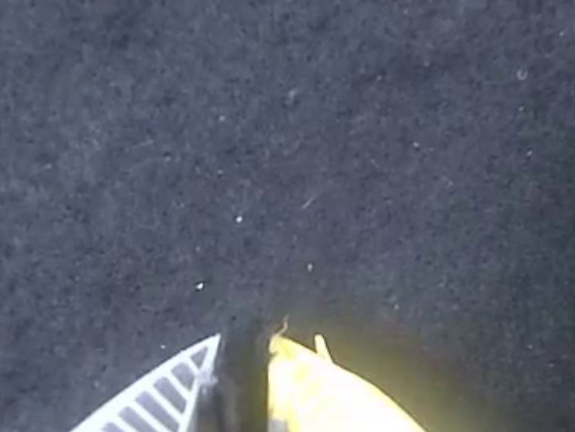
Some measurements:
- Camera-to-point at (21, 93) range?
- Around 0.13 meters
- Quick one: depth of the point at (427, 39)?
- Around 0.13 meters
- If I drew a straight line from the point at (26, 362) to the point at (427, 39), how long would it be?
- Around 0.09 meters
- How far does the point at (133, 165) lie from the point of view of this shot?
- Around 0.13 meters
- What's the distance to the point at (29, 349) from the camera position?
- Around 0.13 meters
- What's the distance from my viewpoint to the point at (51, 16)?
- Around 0.13 meters
- I need to know: is the point at (26, 362) over 0.06 meters from the camera? Reply YES or NO.
- YES
- What distance is the point at (71, 356) from the camera at?
- Around 0.13 meters
